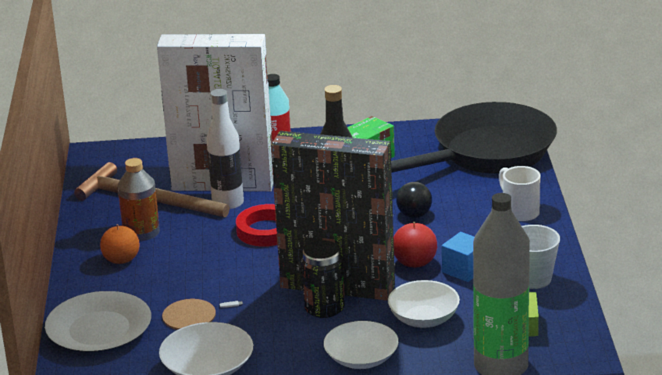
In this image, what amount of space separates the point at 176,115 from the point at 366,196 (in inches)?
21.09

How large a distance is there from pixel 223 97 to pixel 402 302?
1.752 ft

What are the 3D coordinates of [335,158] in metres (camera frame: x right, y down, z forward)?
(0.007, -0.049, 2.953)

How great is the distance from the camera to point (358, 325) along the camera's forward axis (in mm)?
2958

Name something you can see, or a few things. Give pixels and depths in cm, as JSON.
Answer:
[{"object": "bottle", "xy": [138, 201], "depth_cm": 323.3}]

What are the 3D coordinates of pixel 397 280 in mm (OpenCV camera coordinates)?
(117, 162, 3122)

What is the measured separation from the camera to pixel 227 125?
3.292 metres

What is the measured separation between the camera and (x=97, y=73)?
6.037 meters

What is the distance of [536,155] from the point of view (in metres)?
3.424

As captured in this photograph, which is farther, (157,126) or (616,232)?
(157,126)

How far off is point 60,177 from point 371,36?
2.887 meters

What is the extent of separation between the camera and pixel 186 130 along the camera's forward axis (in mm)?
3364

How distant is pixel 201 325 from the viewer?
296.7 cm

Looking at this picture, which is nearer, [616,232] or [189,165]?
[189,165]

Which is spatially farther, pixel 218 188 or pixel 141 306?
pixel 218 188

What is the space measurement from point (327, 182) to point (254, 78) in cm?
39.3

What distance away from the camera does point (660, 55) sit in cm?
597.1

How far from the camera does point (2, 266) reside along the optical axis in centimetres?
267.7
